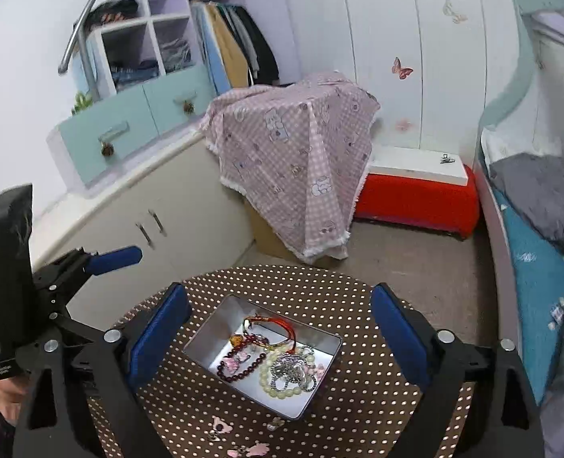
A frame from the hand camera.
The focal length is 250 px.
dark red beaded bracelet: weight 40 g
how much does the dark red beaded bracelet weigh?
The dark red beaded bracelet weighs 40 g.
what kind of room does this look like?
A bedroom
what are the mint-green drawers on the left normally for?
Storing small belongings
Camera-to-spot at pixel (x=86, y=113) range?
The camera depth at the spot at pixel (x=86, y=113) is 56.3 centimeters.
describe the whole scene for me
Two black robot arms with blue parts reach over a brown cloth with pale dots, where a metal tray holds beaded bracelets and other jewellery. Behind it are pale cabinets with mint-green drawers, hanging clothes and something draped in a pink checked cloth. A bed with blue and grey bedding is on the right.
